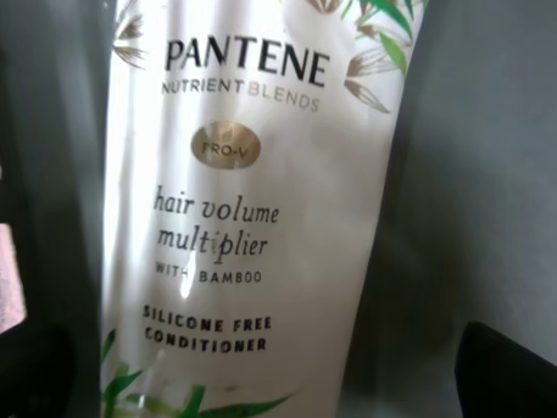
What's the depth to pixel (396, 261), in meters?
0.106
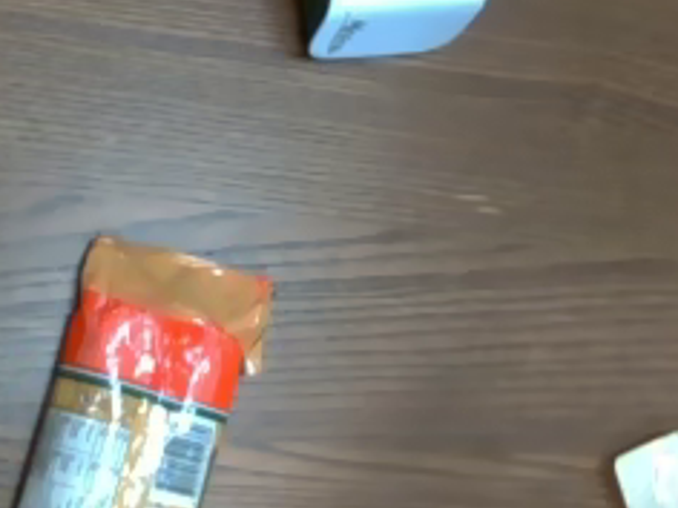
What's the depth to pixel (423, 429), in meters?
0.516
